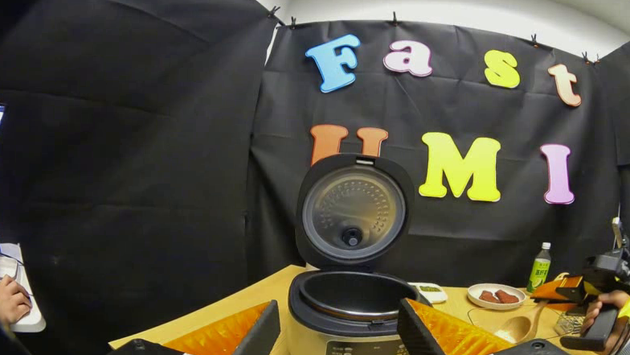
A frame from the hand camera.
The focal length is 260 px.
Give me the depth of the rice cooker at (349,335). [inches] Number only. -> 9.8
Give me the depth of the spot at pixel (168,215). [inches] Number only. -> 30.4
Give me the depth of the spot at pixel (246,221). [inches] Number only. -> 42.2
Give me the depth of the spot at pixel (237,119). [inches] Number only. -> 40.0
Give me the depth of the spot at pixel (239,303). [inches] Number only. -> 20.2
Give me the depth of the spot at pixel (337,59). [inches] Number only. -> 42.7
